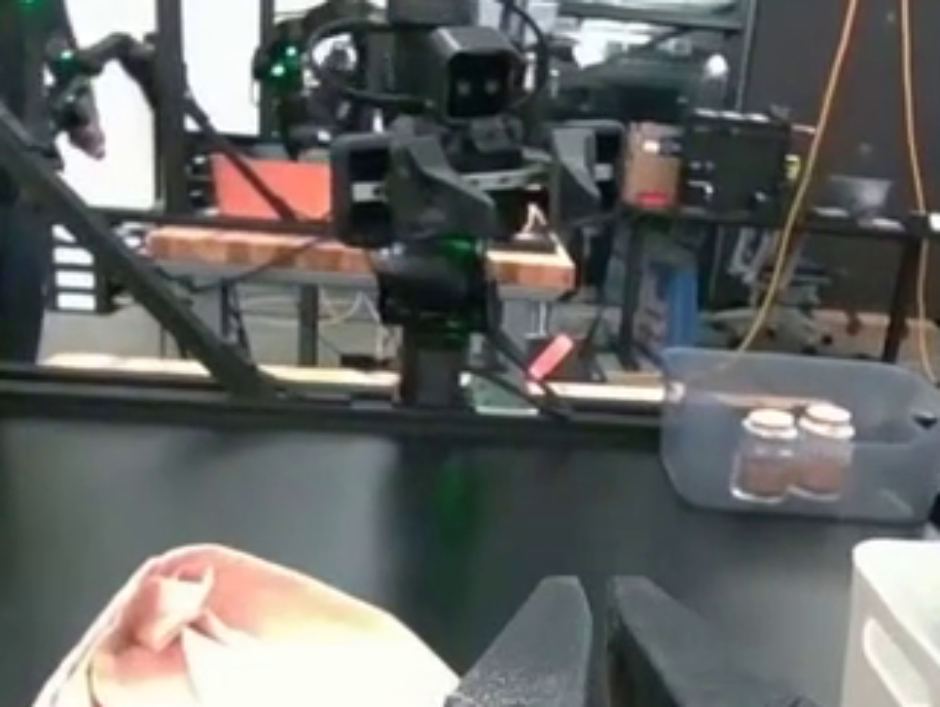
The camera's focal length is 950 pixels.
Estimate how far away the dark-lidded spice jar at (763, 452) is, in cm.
65.8
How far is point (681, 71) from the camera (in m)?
4.36
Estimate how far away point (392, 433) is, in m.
0.76
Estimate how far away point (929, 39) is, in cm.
449.7
